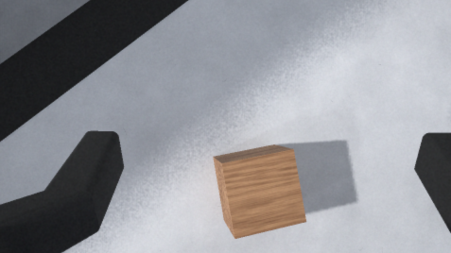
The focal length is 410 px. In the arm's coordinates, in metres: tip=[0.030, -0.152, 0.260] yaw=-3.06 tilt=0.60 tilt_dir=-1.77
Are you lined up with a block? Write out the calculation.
Block: at (259, 190)
Going straight down, the gripper lands at: (199, 129)
Gap right in the image ~ 0.037 m
Gap up in the image ~ -0.039 m
Image right, in the arm's axes = (cos(yaw), sin(yaw)) = (cos(-3.06), sin(-3.06)) = (-0.997, -0.082)
Image up, in the arm's axes = (-sin(yaw), cos(yaw)) = (0.082, -0.997)
Move = gap right * image right + gap up * image up = 0.037 * (-0.997, -0.082) + (-0.039) * (0.082, -0.997) = (-0.040, 0.036) m
Target = tip + move = (0.030, -0.152) + (-0.040, 0.036) = (-0.010, -0.116) m
Length of the move = sqrt((-0.040)**2 + 0.036**2) = 0.054 m
Lined up (within 0.02 m)? 0.054 >= 0.02, so no
